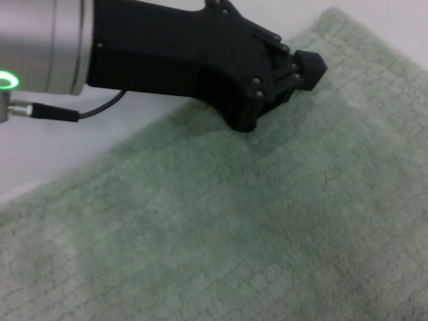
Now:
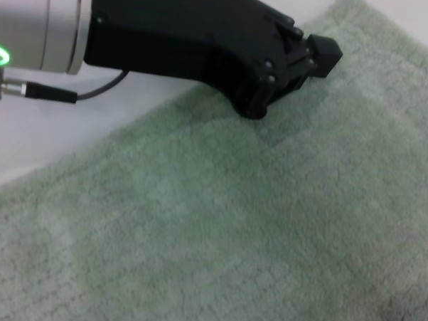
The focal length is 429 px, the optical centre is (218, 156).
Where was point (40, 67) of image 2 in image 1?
[46, 90]
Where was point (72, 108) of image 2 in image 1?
[73, 126]
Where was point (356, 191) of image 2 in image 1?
[343, 196]
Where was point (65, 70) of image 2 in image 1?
[68, 92]
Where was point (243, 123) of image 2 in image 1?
[235, 134]
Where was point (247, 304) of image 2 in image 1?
[242, 305]
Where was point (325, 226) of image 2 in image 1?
[314, 230]
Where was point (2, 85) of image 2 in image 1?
[9, 107]
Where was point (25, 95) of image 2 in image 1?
[31, 116]
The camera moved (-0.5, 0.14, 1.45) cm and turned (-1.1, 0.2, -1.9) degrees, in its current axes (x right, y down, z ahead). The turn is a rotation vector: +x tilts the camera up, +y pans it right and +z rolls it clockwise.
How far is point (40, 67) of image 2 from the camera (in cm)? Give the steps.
In image 1: (46, 90)
Lens distortion: small
Without the rotation = (46, 90) rotated by (1.1, -0.2, 1.9) degrees = (46, 76)
Disparity in y = 76 - 67 = 9 px, too small to triangulate
Depth by eye: about 18.4 cm
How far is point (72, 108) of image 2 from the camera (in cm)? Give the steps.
In image 1: (73, 126)
Lens distortion: small
Without the rotation = (73, 126) rotated by (1.1, -0.2, 1.9) degrees = (72, 113)
Disparity in y = 113 - 108 = 5 px, too small to triangulate
Depth by eye: about 27.4 cm
